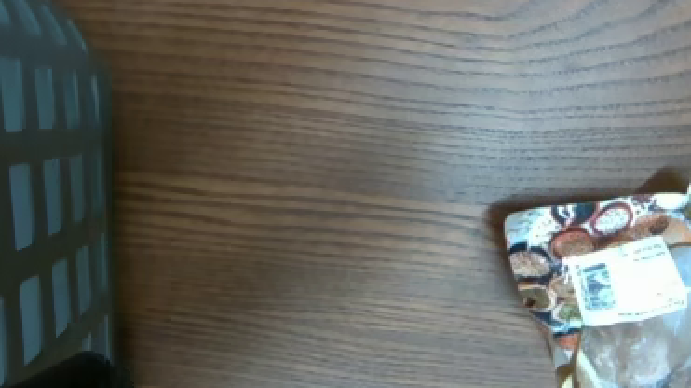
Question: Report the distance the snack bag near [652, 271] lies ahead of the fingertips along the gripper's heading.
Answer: Approx. 16.6 centimetres.

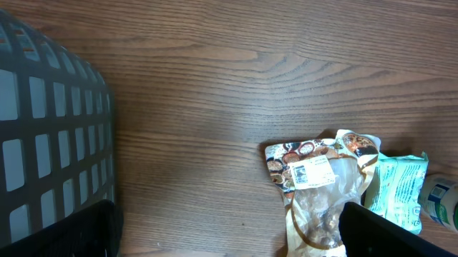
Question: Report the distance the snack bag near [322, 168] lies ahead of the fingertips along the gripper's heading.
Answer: Approx. 16.6 centimetres.

